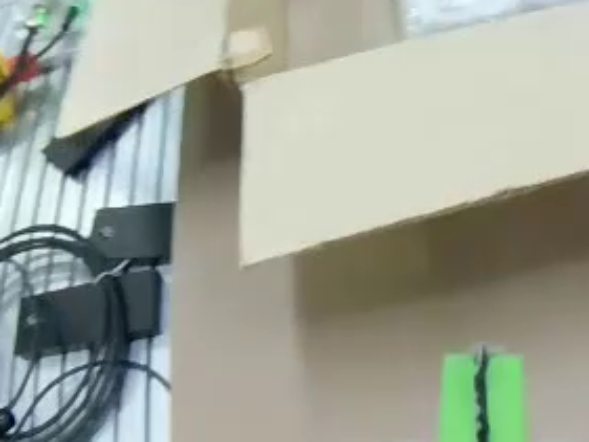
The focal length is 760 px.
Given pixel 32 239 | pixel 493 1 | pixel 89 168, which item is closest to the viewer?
pixel 493 1

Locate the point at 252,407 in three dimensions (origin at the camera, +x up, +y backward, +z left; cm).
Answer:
(-10.4, -41.0, 2.5)

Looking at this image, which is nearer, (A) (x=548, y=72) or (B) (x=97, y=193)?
(A) (x=548, y=72)

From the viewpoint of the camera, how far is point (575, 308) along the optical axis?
0.380m

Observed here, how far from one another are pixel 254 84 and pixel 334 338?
0.148 metres

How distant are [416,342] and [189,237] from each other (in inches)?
6.81

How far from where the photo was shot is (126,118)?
32.03 inches

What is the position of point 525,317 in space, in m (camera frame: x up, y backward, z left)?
(-0.053, -0.387, -0.123)

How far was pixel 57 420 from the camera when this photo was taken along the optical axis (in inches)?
24.03

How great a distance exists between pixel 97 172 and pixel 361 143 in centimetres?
49.8

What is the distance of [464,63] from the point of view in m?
0.368

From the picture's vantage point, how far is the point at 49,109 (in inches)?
34.44

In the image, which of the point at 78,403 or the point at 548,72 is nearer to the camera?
the point at 548,72

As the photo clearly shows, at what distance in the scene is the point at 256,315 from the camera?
1.454ft

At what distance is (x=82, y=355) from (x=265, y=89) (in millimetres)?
357

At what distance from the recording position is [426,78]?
36.9cm

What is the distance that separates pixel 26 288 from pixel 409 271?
17.66 inches

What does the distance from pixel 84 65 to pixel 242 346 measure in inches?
8.24

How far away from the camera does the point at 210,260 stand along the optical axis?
1.567 ft

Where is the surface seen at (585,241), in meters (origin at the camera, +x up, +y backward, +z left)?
(-0.013, -0.400, -0.164)

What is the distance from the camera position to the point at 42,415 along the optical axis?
629 mm

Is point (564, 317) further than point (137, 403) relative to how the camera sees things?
No

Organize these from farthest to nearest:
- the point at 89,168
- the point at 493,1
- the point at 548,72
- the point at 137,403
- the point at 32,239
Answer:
the point at 89,168
the point at 32,239
the point at 137,403
the point at 493,1
the point at 548,72
